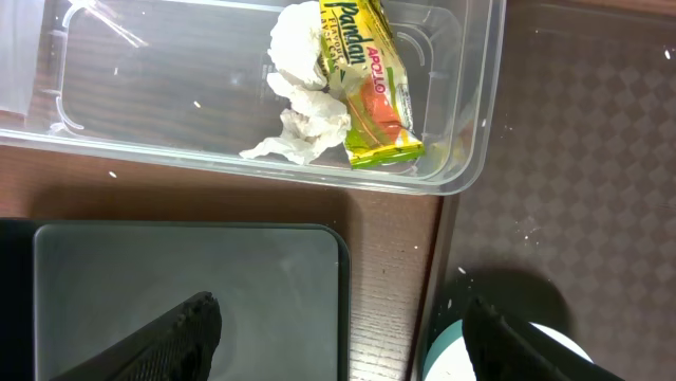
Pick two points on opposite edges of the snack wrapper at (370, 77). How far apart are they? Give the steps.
Physical span ~ 5.3 cm
Endpoints: (329, 90), (403, 68)
Span in the image = sqrt((403 - 329)**2 + (90 - 68)**2) = 77 px
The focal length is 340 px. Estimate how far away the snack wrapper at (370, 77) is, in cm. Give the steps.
Depth = focal length * physical span / span in the image = 340 * 5.3 / 77 = 23.4 cm
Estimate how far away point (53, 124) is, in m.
0.275
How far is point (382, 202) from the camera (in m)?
0.265
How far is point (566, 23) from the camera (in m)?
0.253
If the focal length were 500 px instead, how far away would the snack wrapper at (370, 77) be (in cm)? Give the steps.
Depth = focal length * physical span / span in the image = 500 * 5.3 / 77 = 34.4 cm
